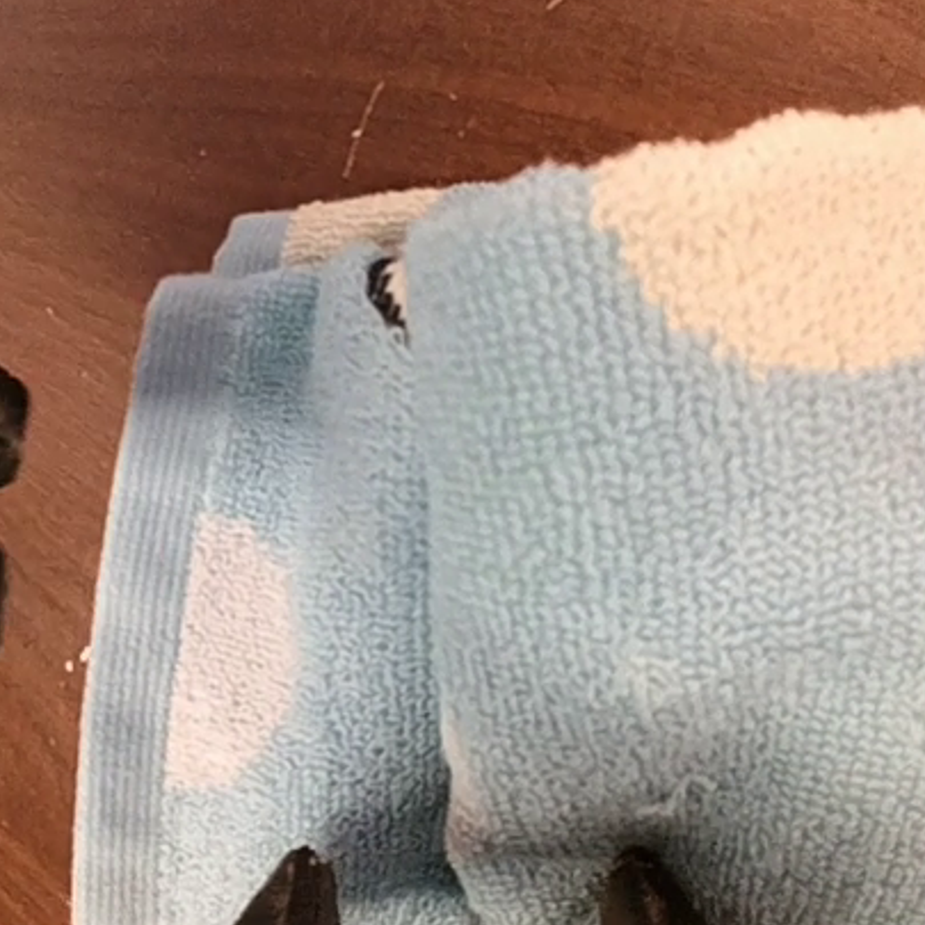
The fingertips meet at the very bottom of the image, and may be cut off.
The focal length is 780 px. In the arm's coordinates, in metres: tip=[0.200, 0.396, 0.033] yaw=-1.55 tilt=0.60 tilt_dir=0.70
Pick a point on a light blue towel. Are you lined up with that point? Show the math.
Light blue towel: pixel (613, 553)
Spot straight below the gripper: (467, 885)
Error right in the picture ≈ 0.023 m
Error up in the picture ≈ 0.047 m
Picture right, in the arm's axes = (cos(yaw), sin(yaw)) = (cos(-1.55), sin(-1.55)) = (0.021, -1.000)
Picture up, in the arm's axes = (-sin(yaw), cos(yaw)) = (1.000, 0.021)
Move = error right × picture right + error up × picture up = 0.023 × (0.021, -1.000) + 0.047 × (1.000, 0.021) = (0.047, -0.022) m
Target = tip + move = (0.200, 0.396) + (0.047, -0.022) = (0.247, 0.374) m
Length of the move = √(0.047² + (-0.022)²) = 0.052 m
Lined up (within 0.02 m)? 0.052 ≥ 0.02, so no
